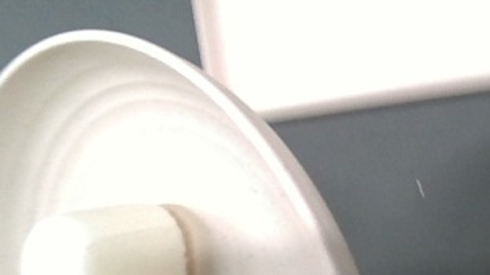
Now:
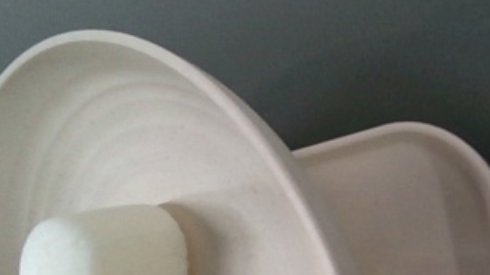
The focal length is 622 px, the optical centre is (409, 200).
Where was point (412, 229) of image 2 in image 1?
out of view
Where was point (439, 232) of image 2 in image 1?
out of view
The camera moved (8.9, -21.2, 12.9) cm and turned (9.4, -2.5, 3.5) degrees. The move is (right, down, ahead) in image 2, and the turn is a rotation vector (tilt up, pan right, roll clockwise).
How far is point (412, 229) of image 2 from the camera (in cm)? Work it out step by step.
In image 1: out of view, so can't triangulate
Depth ≈ 20.8 cm
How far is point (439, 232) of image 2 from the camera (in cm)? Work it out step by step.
In image 1: out of view, so can't triangulate
Depth ≈ 20.4 cm
